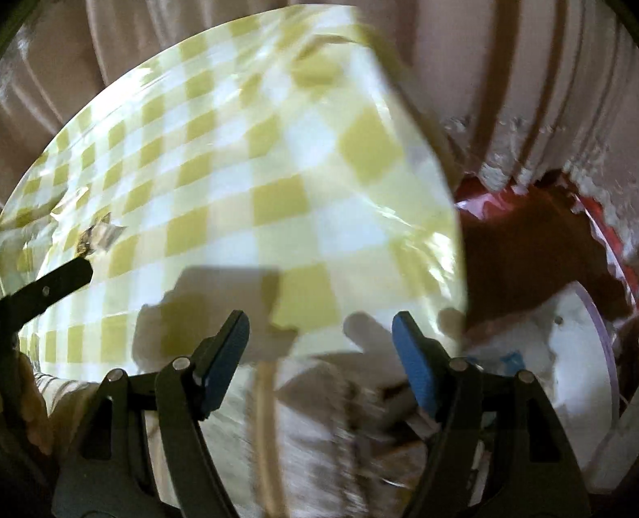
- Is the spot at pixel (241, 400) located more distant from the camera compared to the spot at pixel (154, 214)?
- No
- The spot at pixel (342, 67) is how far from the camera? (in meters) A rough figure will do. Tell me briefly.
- Roughly 0.19 m from the viewpoint.
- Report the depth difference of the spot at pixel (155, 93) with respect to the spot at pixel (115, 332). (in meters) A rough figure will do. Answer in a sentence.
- It's 0.14 m deeper.
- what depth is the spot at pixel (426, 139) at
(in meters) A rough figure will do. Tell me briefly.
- Maybe 0.19 m.
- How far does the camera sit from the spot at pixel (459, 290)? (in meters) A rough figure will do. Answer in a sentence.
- That's 0.17 m.
